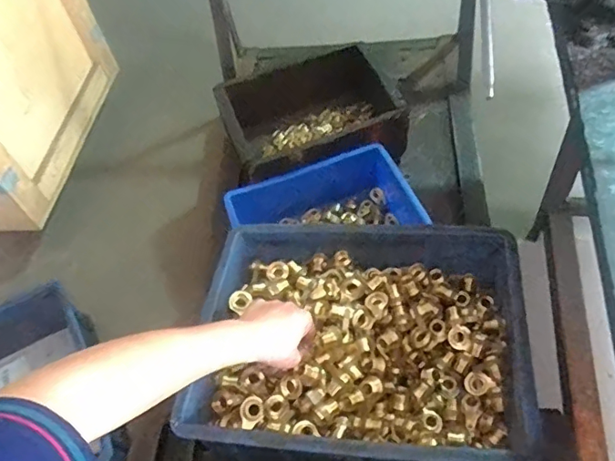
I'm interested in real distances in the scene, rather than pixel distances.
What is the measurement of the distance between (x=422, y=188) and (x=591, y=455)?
2.021 ft

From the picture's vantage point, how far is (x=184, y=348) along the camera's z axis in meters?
0.465

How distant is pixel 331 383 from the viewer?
638 millimetres

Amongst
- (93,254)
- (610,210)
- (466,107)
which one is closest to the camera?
(610,210)

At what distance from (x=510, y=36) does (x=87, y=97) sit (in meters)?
1.203

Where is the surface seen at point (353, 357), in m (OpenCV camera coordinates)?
(0.060, 0.163, 0.655)

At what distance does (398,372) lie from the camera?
69.5 cm

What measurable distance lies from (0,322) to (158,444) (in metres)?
0.433

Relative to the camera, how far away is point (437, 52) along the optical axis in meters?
1.310

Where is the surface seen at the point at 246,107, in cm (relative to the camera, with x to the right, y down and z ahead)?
(-13.9, -28.2, 119.4)

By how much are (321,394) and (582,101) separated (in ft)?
1.541

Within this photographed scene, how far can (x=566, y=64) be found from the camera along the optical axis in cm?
63.9

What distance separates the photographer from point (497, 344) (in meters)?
0.663

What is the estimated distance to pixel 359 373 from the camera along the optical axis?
65.7 centimetres

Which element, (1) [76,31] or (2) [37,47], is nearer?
(2) [37,47]

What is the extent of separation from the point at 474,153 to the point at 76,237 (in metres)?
1.006

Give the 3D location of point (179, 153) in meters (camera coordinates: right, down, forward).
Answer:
(-0.360, -0.219, 1.486)

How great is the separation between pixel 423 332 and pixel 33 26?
119.6cm

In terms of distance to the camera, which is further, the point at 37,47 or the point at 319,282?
the point at 37,47

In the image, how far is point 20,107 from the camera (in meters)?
1.231

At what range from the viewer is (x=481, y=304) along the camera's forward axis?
0.719 m

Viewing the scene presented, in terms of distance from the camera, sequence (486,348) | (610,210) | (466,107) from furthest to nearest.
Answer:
(466,107) > (486,348) > (610,210)

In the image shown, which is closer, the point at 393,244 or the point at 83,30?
the point at 393,244
